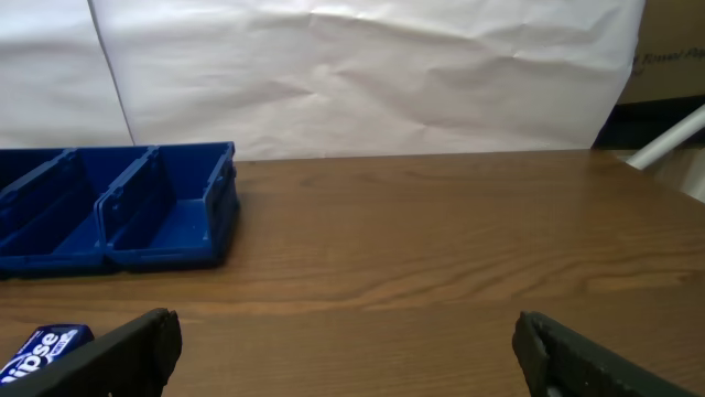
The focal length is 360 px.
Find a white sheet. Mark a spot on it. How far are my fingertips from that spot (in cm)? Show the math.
Where the fingertips would meet: pixel (351, 313), depth ≈ 9.9 cm
White sheet: pixel (364, 66), depth ≈ 53.2 cm
Ahead = object depth − fingertip depth = 53.2 − 9.9 = 43.3 cm
Right of the fingertips ≈ 2.0 cm
Down from the fingertips ≈ -23.0 cm
Total distance = √(ahead² + right² + down²) = √(43.3² + 2.0² + (-23.0)²) = 49.1 cm
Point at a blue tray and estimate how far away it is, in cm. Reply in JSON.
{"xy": [121, 210], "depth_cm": 35.1}
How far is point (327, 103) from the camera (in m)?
0.555
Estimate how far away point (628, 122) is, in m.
0.759
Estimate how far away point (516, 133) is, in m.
0.626
